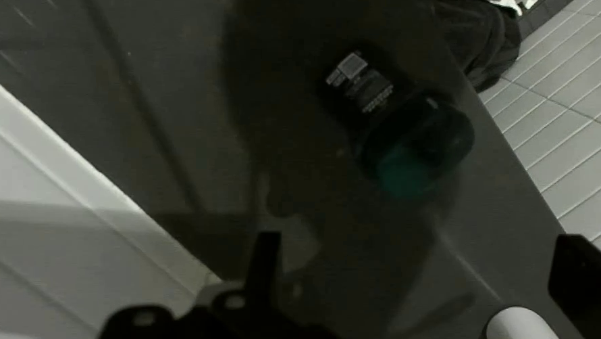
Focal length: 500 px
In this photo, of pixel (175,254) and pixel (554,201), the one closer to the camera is pixel (175,254).
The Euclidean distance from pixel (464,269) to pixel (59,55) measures 12.1 in.
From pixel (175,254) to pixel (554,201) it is 27.3 in.
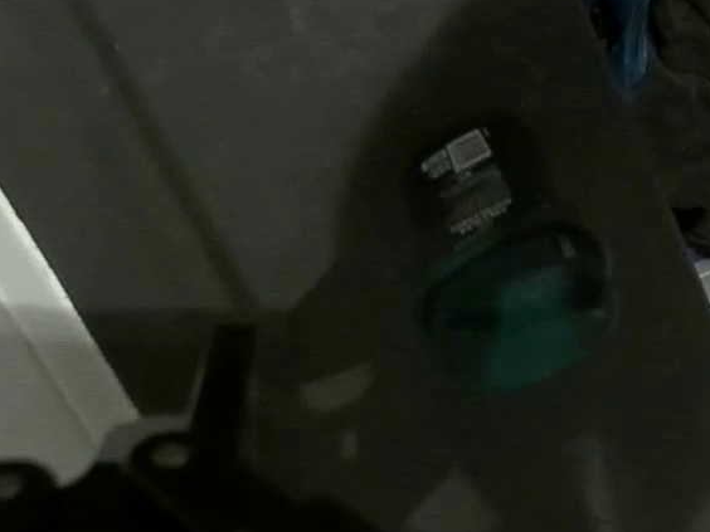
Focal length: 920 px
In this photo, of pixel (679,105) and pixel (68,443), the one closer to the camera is pixel (68,443).
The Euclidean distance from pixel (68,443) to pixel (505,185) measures 6.9 in.
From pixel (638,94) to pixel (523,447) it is 35.7 in.
